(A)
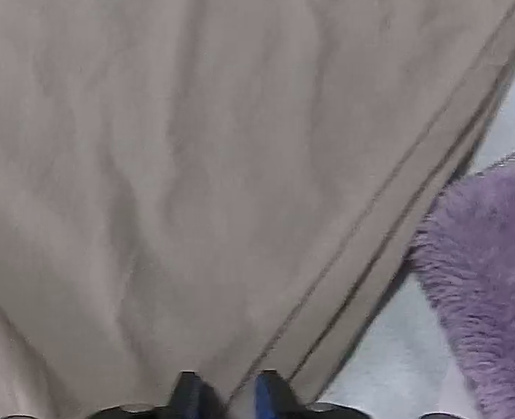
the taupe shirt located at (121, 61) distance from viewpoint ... 194 millimeters
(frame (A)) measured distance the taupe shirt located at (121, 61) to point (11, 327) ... 104 millimeters
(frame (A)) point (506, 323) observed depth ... 146 millimeters
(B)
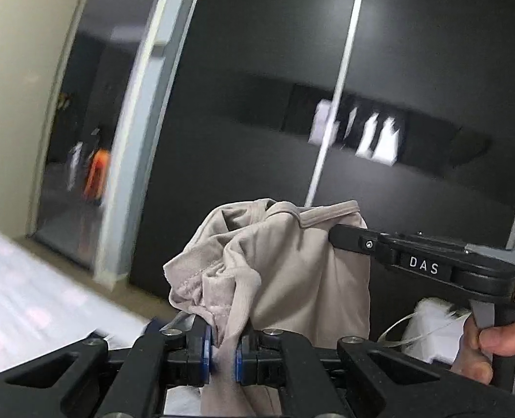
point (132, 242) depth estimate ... 1935 millimeters
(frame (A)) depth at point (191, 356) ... 148 millimeters
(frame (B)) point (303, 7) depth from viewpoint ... 1559 millimeters
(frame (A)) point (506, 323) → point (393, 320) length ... 35 millimeters
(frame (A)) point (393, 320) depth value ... 155 millimeters
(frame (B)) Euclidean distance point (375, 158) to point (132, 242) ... 1343 millimeters
